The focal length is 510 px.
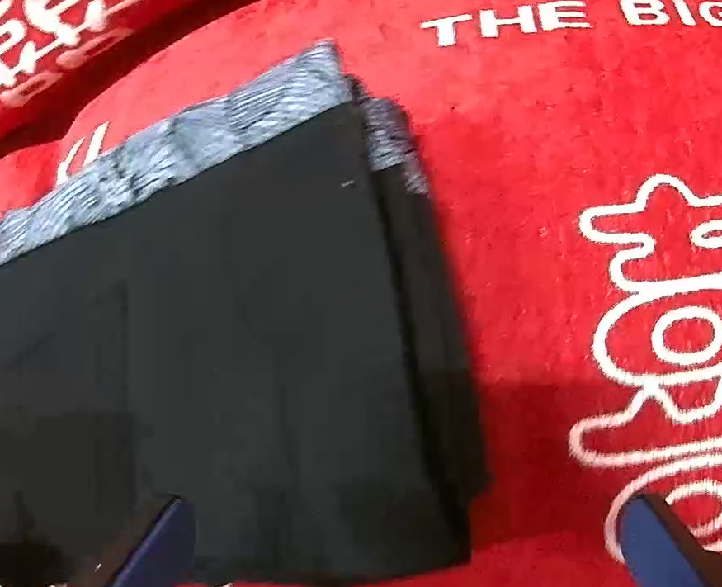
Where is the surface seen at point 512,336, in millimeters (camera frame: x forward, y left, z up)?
(196, -60, -17)

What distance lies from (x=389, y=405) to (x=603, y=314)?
0.343ft

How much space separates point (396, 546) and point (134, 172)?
17.8 cm

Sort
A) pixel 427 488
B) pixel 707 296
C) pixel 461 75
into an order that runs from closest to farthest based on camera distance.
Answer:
pixel 427 488 → pixel 707 296 → pixel 461 75

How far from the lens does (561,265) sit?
0.197 m

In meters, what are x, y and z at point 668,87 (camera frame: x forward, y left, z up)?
(0.204, -0.148, 0.107)

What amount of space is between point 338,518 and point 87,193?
177 mm

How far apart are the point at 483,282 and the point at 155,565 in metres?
0.161

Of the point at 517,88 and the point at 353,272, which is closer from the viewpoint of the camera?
the point at 353,272

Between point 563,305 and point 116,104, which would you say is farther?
point 116,104

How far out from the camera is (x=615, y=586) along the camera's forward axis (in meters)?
0.161

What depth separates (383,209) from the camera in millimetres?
158

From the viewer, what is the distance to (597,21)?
0.749 ft

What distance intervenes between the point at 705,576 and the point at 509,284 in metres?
0.148

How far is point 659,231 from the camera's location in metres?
0.187

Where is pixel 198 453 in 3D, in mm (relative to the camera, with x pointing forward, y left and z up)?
(164, 57, -54)

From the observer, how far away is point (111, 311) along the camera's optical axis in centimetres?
19.6

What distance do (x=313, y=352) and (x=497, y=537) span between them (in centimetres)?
10.8

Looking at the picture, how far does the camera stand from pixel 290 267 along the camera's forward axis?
161 mm

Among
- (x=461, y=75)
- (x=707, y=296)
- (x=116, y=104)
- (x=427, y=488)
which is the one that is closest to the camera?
(x=427, y=488)

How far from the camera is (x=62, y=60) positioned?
321 millimetres

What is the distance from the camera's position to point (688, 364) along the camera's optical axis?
17.1cm

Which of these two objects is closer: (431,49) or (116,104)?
(431,49)
